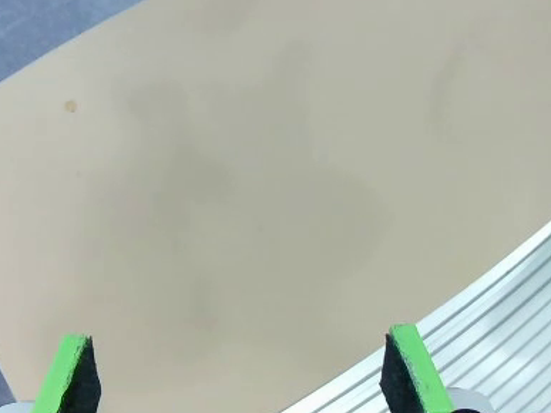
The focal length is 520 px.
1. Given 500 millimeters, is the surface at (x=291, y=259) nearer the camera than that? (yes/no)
No.
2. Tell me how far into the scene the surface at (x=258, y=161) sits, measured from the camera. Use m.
Somewhere near 0.677 meters.
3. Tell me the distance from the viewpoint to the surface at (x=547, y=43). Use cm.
Its depth is about 74.6 centimeters.
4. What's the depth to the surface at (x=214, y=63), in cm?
About 70.7 centimeters from the camera.
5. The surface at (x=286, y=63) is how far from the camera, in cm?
Somewhere near 71.1 centimeters.
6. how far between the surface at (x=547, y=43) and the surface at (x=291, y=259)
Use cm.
Looks like 55.5 centimeters.
